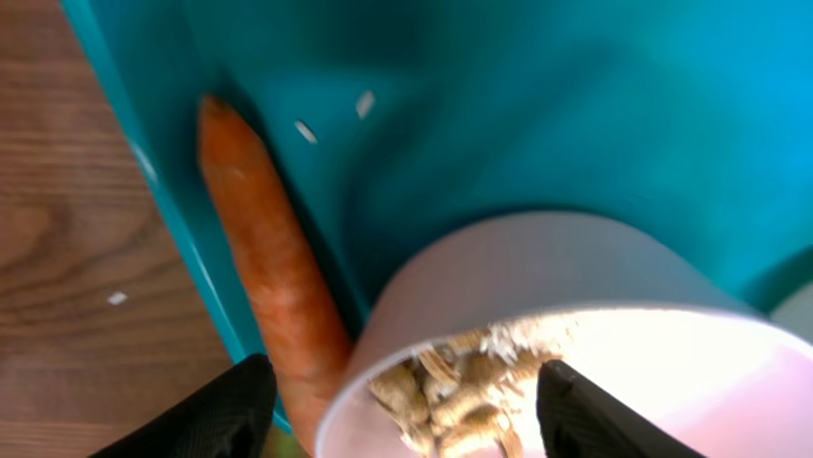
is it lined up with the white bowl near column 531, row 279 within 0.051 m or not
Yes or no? yes
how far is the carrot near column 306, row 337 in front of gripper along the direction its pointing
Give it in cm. 2.2 cm
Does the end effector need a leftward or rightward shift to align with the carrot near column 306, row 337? left
